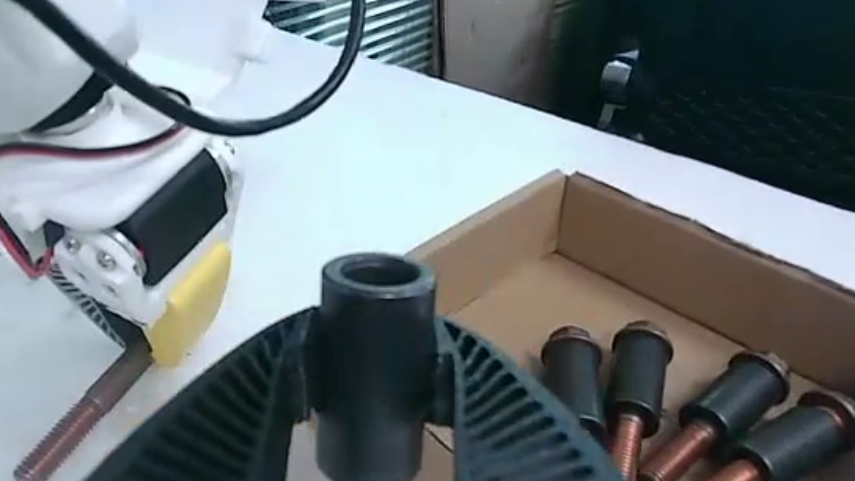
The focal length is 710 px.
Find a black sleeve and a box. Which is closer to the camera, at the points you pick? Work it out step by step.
Black sleeve: at (373, 367), depth ≈ 11.8 cm
Box: at (695, 294), depth ≈ 28.0 cm
Comparison: 11.8 < 28.0
Closer to the camera: black sleeve
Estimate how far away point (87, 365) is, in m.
0.24
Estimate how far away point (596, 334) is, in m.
0.27
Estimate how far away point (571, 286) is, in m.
0.29
